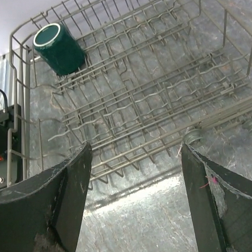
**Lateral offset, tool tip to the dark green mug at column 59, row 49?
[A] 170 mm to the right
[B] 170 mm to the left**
B

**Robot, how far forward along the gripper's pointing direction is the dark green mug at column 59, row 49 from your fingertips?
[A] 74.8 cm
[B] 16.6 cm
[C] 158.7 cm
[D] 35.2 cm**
D

